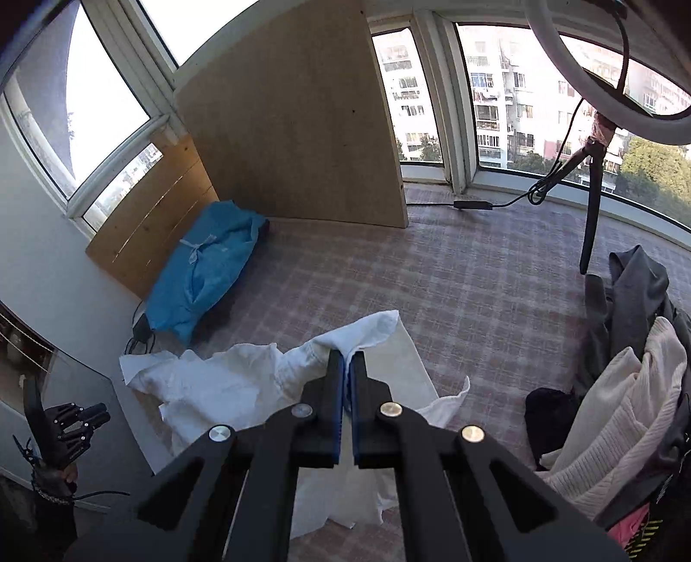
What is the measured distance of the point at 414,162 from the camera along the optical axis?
50.5 cm

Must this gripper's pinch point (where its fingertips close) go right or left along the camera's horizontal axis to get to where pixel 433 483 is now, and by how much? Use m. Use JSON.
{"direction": "right", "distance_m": 0.020}

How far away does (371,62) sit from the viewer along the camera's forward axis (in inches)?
10.36

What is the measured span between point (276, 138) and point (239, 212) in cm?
17.1

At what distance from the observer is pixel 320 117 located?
0.37 m

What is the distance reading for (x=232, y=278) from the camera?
45.4 cm

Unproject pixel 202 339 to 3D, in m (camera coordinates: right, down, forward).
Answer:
(-0.284, 0.101, 0.472)

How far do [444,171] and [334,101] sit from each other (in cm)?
24.8

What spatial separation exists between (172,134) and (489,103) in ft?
2.71

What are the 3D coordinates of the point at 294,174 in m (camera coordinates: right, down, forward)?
(-0.100, -0.226, 0.490)

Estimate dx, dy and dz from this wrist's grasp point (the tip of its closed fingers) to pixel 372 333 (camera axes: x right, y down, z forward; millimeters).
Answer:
(13, -14, 5)

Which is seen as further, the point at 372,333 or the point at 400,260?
the point at 400,260

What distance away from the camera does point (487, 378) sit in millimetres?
268

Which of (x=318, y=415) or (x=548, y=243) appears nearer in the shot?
(x=318, y=415)

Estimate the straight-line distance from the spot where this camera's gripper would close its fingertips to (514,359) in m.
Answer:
0.25

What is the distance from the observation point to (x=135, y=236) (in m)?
0.56

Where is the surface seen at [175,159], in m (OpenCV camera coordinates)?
(-0.504, -0.382, 0.607)

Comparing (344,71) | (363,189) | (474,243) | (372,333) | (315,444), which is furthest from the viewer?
(363,189)

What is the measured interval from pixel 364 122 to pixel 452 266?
9.90 inches

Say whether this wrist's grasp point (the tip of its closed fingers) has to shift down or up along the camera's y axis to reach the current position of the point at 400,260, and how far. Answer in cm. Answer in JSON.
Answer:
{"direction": "up", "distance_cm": 8.1}

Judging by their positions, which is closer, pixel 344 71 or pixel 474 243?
pixel 344 71

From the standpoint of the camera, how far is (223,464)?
2.10 inches

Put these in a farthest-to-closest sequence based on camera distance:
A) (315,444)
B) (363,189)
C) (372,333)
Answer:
1. (363,189)
2. (372,333)
3. (315,444)

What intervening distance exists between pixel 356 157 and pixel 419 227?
158 mm

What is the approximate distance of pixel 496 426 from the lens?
9.19 inches

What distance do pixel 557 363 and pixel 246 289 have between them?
0.53m

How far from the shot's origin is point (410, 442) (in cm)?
6.3
